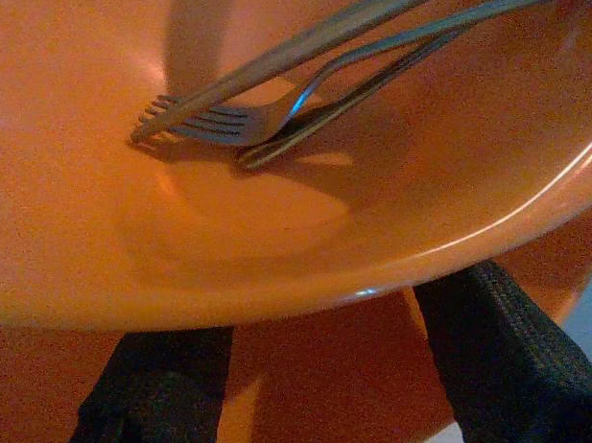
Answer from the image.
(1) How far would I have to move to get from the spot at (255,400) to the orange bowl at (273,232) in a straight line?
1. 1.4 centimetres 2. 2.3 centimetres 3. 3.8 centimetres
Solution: 3. 3.8 centimetres
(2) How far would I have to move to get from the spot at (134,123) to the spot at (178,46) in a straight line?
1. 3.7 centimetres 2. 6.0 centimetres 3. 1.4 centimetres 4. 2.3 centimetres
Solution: 1. 3.7 centimetres
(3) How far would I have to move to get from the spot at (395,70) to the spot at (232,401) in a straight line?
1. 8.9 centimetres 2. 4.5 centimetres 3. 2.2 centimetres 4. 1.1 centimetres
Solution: 1. 8.9 centimetres
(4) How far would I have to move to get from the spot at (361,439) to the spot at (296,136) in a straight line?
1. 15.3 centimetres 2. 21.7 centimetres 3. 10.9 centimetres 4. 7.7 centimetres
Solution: 4. 7.7 centimetres
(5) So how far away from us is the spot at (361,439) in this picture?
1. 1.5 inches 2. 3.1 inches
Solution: 2. 3.1 inches
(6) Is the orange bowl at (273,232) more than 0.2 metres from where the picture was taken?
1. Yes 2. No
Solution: 2. No
